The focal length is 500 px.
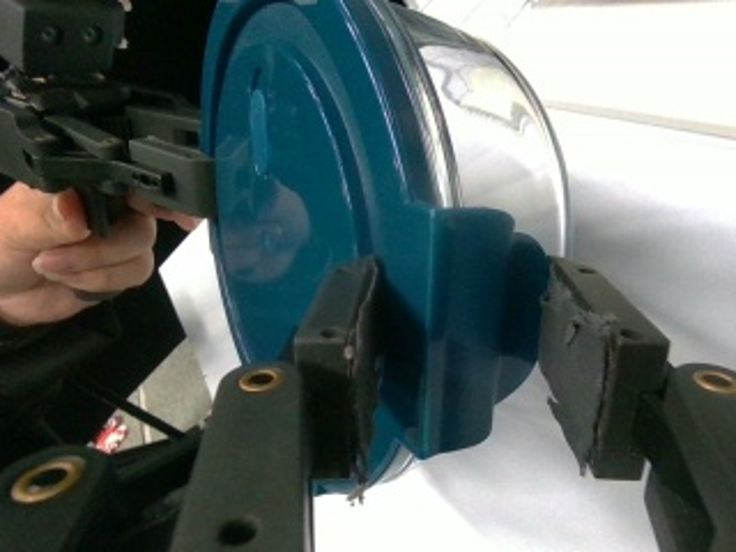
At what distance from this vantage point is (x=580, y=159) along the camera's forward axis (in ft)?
0.83

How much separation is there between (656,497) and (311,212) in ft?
0.33

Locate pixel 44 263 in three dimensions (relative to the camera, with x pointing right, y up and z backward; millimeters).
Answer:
(-163, 6, -267)

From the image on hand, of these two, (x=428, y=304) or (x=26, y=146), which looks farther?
(x=26, y=146)

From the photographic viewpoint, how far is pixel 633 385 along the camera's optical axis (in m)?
0.07

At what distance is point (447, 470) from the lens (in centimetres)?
20.2

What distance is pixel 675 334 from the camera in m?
0.17

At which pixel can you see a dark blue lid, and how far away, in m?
[267,173], 0.165 m

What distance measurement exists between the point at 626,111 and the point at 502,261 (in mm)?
196

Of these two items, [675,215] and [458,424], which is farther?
[675,215]

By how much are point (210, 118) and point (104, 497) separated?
17.1cm

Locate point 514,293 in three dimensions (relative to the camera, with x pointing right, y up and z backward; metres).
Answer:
(0.030, -0.004, -0.100)

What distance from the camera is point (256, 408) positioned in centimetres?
6.4

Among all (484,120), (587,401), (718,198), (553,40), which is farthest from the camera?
(553,40)

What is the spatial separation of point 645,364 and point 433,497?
15.3 cm

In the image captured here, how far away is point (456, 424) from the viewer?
3.71 inches

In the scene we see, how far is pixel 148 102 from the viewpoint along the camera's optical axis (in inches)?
10.51

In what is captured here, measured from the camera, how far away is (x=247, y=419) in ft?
0.20
